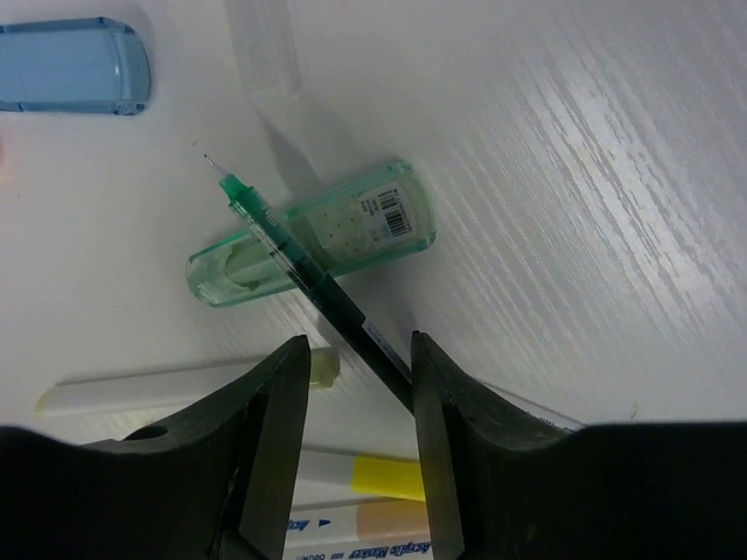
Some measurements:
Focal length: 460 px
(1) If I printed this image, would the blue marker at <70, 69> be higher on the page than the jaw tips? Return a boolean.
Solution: true
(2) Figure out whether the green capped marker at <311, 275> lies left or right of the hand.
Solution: left
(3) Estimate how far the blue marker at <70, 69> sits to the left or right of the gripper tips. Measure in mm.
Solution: left 86 millimeters
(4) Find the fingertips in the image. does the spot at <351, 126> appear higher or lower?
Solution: higher
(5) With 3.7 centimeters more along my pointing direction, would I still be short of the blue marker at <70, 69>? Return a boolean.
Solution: true
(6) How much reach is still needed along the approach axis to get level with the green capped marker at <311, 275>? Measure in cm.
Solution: roughly 0.9 centimeters
